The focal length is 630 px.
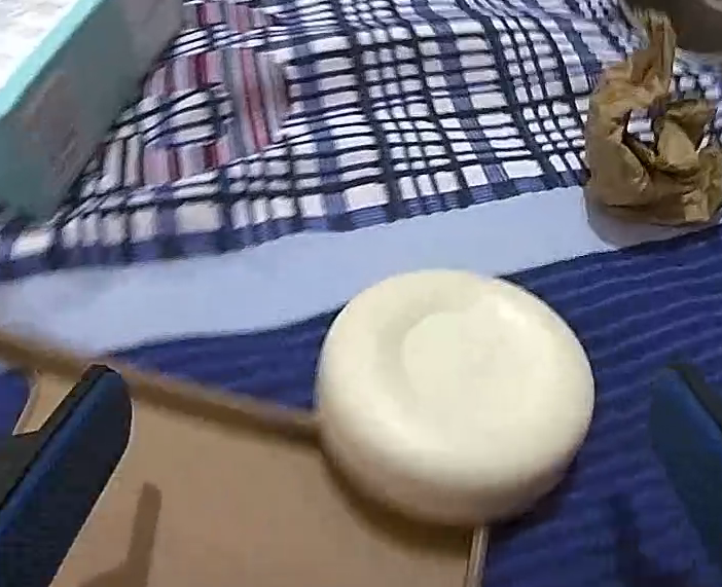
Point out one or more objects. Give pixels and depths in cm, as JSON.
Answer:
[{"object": "tan phone case", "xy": [221, 579], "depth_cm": 12.5}, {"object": "teal box", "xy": [32, 75], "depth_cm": 15.2}, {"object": "white round tape roll", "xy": [455, 409], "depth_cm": 12.2}, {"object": "crumpled brown paper bag", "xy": [655, 147], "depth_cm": 15.9}]

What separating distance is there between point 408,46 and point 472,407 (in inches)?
5.37

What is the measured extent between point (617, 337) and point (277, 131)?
0.397 ft

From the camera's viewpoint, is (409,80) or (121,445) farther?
(409,80)

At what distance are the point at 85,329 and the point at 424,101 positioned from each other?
131 millimetres

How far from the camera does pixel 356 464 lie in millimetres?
120

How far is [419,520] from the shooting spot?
0.419 feet

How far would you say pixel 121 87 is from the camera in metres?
0.199

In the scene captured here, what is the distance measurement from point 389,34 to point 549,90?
0.060 meters

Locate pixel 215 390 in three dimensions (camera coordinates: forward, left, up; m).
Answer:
(0.151, 0.035, -0.024)

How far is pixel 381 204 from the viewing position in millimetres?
184

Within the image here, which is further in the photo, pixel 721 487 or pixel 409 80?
pixel 409 80

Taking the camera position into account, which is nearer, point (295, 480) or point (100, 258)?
point (295, 480)

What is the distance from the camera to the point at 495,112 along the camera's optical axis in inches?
8.17

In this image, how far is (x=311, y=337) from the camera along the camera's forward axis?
160 mm

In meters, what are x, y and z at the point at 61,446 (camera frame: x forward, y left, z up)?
(0.087, 0.045, -0.024)

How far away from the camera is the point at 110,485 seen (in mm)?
136

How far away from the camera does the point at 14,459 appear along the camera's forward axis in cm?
8.1
